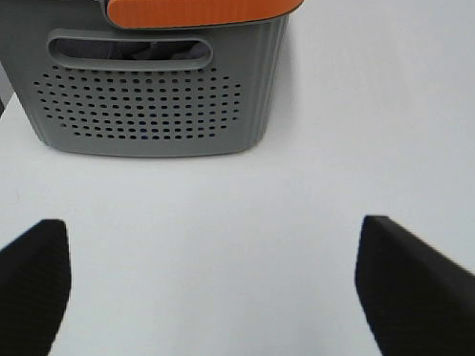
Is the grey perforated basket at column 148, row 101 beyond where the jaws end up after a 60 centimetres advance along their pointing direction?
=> no
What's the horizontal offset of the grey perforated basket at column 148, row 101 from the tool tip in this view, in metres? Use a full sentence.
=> The lateral shift required before the jaws line up with the grey perforated basket at column 148, row 101 is 0.049 metres to the left.
